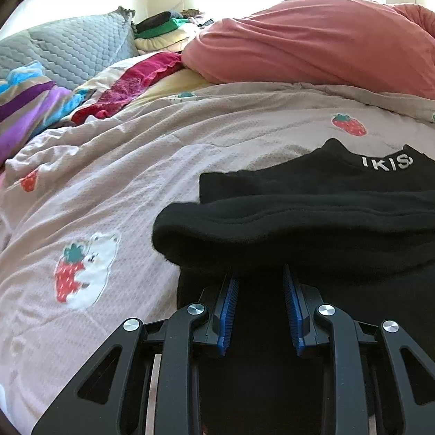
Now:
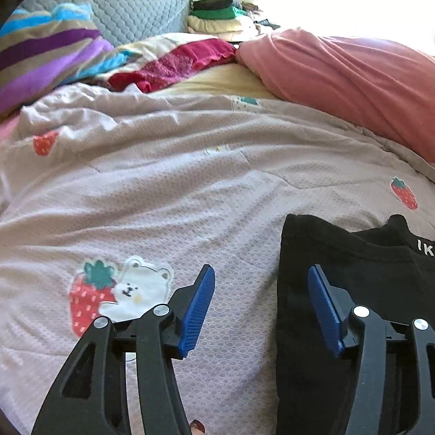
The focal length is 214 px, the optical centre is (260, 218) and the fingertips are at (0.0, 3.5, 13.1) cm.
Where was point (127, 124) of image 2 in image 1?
[86, 145]
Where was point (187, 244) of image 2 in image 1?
[132, 212]
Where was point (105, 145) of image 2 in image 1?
[74, 167]
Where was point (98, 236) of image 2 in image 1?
[73, 228]
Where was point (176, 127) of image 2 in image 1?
[123, 135]
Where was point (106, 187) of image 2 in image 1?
[75, 192]
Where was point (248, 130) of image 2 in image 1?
[178, 116]
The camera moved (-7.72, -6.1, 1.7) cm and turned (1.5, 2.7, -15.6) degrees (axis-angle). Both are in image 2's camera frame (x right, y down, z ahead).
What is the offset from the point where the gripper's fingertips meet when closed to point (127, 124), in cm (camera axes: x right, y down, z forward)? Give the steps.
Match in image 1: (86, 145)
Lens distortion: too large to triangulate
Depth ≈ 22.3 cm
Right of the camera ≈ -17.4 cm
Down from the camera ≈ -12.3 cm
Offset = (right, down, depth) − fingertips = (-17.4, -12.3, 22.3) − (0.0, 3.5, 13.1) = (-17.4, -15.8, 9.2) cm
Is that point where the fingertips would close? no
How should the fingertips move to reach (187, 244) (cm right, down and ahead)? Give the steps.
Match in image 1: (132, 212)
Lens distortion: too large to triangulate
Depth ≈ 17.4 cm
Right of the camera ≈ -6.1 cm
Down from the camera ≈ 2.2 cm
Offset = (right, down, depth) − fingertips = (-6.1, 2.2, 17.4) − (0.0, 3.5, 13.1) = (-6.1, -1.3, 4.3) cm
Is that point where the fingertips would close? no
